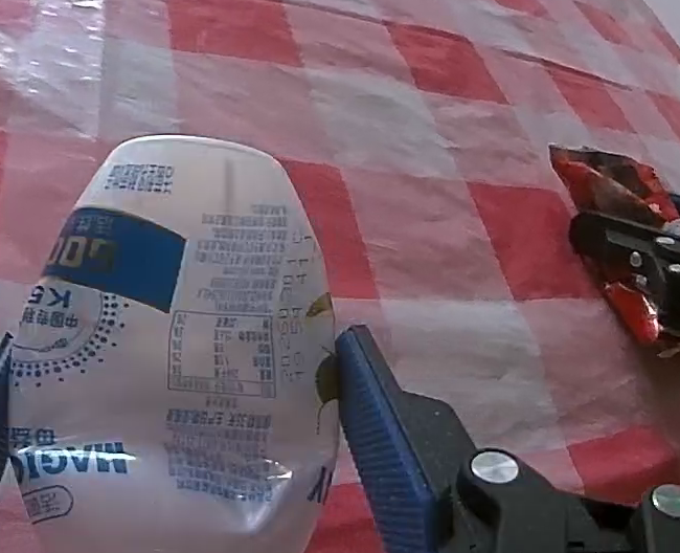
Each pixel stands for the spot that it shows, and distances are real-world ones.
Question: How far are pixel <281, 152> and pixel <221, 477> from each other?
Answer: around 14.0 cm

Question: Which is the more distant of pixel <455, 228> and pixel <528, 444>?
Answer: pixel <455, 228>

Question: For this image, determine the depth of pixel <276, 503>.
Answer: around 10.2 cm

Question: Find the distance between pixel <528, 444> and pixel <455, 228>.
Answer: around 8.3 cm

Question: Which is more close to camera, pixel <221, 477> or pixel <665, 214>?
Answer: pixel <221, 477>

